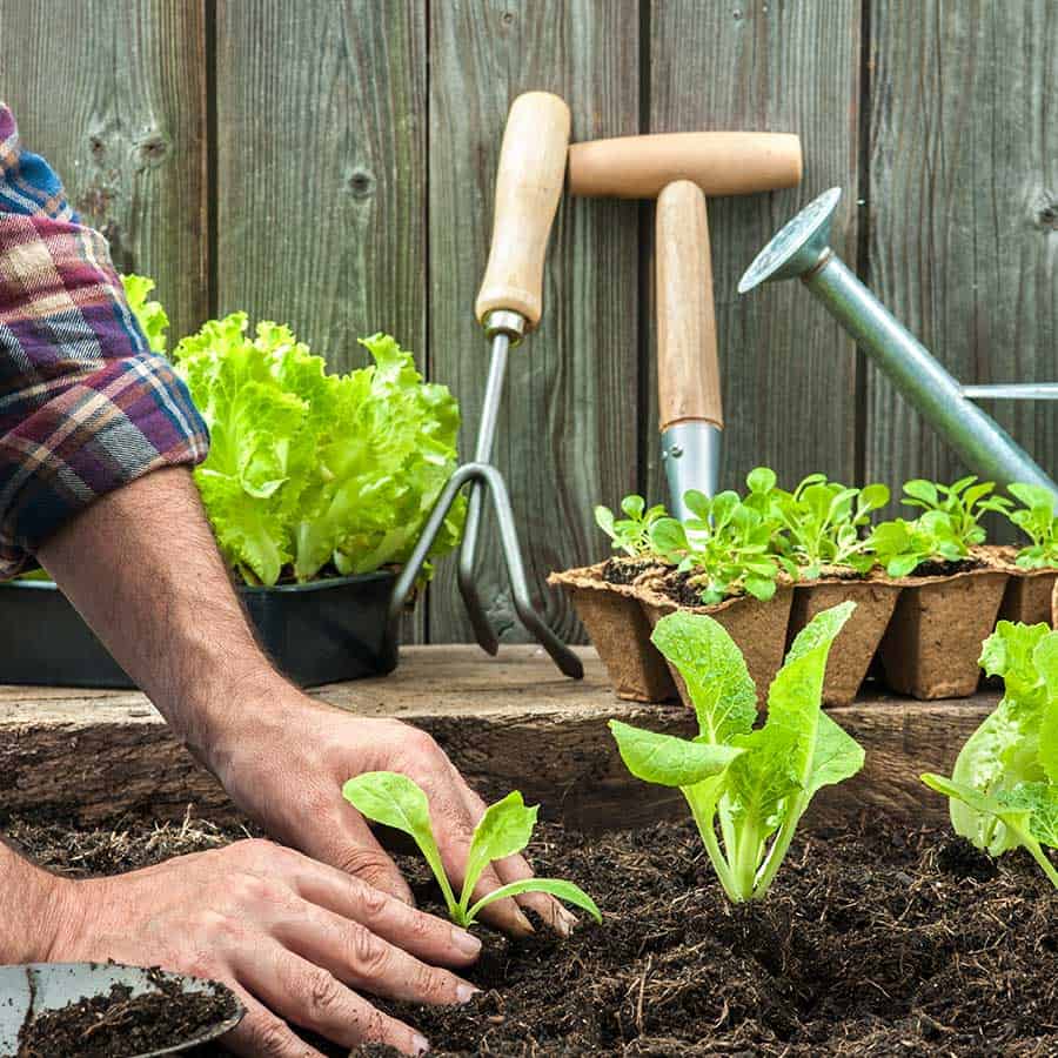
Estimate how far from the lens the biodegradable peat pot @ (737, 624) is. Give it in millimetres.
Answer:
1077 mm
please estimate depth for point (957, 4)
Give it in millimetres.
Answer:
1367 mm
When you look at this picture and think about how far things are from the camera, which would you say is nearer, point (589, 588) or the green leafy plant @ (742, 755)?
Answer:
The green leafy plant @ (742, 755)
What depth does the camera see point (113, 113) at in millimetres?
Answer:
1380 mm
